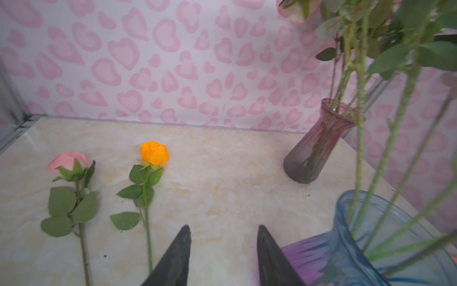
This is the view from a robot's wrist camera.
gripper nearer the vase at pixel (305, 160) vs the stem at pixel (389, 209): The stem.
jaw tips to the pink rose at pixel (64, 160) forward along the gripper's axis: 21.7 centimeters.
the pink rose at pixel (64, 160) left/right of gripper: Left.
